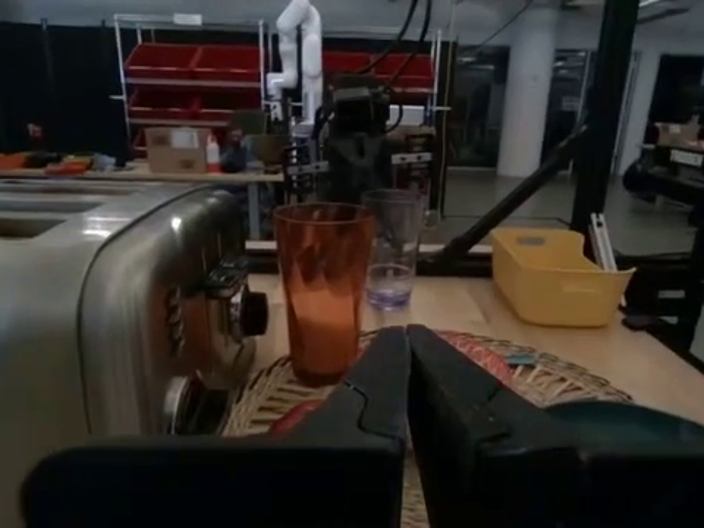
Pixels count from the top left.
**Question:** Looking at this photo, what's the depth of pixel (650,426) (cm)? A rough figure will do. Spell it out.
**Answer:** thirty-five centimetres

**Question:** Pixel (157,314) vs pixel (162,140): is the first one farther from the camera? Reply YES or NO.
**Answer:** NO

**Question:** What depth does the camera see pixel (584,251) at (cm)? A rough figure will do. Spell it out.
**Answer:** seventy-four centimetres

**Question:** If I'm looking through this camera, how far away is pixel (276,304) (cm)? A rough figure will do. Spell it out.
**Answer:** sixty-three centimetres

